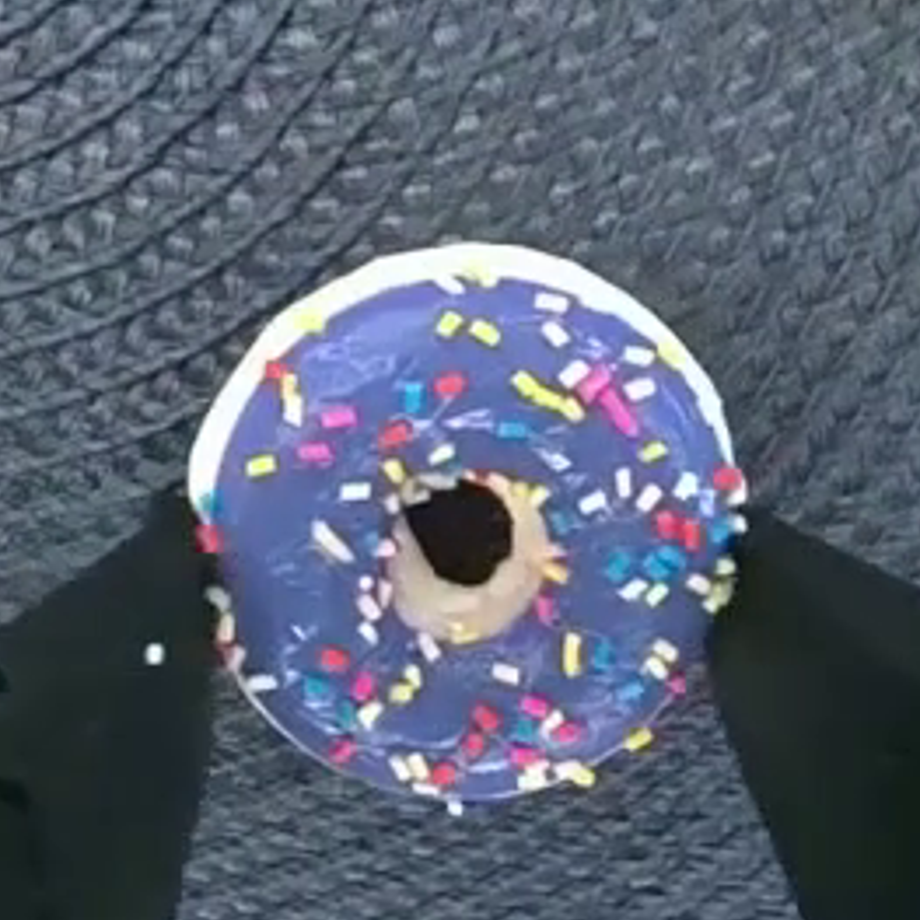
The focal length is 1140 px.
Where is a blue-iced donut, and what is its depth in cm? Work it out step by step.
Location: (456, 662)
Endpoints: (426, 254), (516, 792)
Apparent span = sqrt((516 - 426)^2 + (792 - 254)^2) = 545 px
Physical span ≈ 4.7 cm
Distance = focal length * physical span / apparent span = 1140 * 4.7 / 545 = 9.8 cm
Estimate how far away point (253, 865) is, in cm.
12.2
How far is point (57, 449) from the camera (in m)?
0.113
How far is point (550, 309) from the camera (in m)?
0.090
